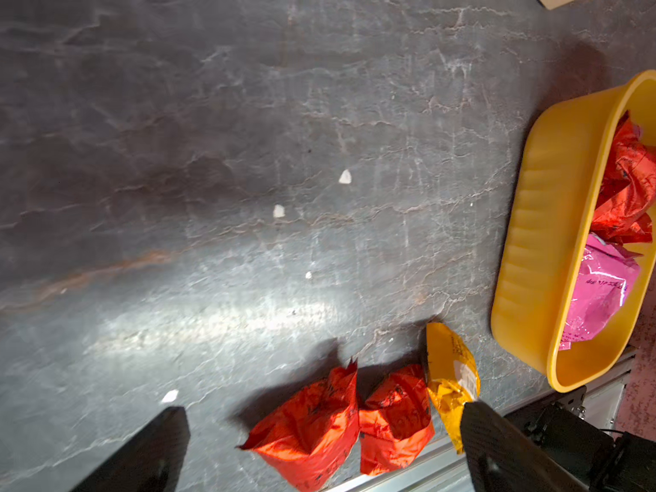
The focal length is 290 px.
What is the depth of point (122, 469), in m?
0.068
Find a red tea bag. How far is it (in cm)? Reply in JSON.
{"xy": [395, 414], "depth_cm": 21.0}
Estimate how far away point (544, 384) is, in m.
0.387
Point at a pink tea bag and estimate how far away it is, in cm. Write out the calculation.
Pixel: (609, 268)
Endpoints: (591, 339), (616, 244)
Apparent size = sqrt((616 - 591)^2 + (339 - 244)^2) = 98 px
Physical size: about 7.9 cm
Depth = focal length * physical size / apparent size = 290 * 7.9 / 98 = 23.4 cm
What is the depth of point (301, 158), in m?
0.168
